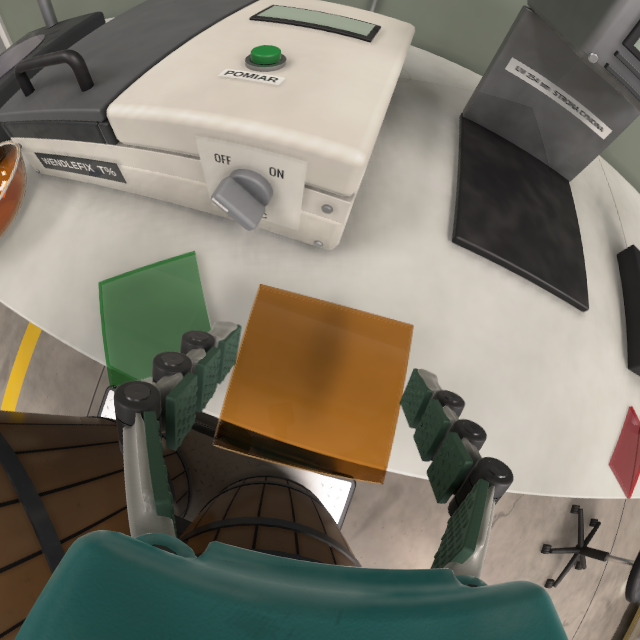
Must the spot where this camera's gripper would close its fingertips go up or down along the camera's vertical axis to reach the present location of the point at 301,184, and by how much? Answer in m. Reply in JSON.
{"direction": "up", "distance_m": 0.112}

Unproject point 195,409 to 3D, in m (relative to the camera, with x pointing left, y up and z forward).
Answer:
(0.045, -0.032, 0.104)

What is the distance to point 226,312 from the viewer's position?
23.0 cm

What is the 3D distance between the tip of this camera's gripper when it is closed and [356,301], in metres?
0.111

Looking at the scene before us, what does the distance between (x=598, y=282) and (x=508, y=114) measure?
9.97 inches

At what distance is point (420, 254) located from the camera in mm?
268

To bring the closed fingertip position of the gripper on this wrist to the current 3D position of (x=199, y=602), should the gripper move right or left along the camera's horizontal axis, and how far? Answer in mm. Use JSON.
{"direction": "left", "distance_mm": 17}

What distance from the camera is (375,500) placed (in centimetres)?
97.6

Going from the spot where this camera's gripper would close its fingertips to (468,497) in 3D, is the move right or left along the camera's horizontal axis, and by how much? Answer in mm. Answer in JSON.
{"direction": "right", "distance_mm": 45}

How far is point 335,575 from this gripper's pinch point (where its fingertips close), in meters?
0.110

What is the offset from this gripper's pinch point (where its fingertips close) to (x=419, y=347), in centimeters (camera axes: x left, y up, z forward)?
(-7.8, 0.5, 9.4)

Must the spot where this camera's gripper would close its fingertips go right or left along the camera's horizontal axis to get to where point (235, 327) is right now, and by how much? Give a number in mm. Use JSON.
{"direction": "left", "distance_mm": 42}

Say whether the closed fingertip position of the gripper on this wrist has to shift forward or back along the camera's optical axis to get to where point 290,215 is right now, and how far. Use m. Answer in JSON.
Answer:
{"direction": "forward", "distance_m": 0.071}

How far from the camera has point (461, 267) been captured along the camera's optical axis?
0.887 feet

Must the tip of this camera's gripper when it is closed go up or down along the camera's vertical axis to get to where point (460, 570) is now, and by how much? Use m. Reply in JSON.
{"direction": "down", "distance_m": 0.034}

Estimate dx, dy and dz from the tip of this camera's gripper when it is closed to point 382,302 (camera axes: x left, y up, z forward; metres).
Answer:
(-0.048, 0.041, 0.101)

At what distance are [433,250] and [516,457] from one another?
8.08 inches

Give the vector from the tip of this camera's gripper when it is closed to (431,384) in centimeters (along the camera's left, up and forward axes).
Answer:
(-5.1, -0.3, -0.7)

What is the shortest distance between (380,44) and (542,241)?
0.877 feet

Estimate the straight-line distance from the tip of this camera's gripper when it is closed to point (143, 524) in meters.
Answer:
0.107
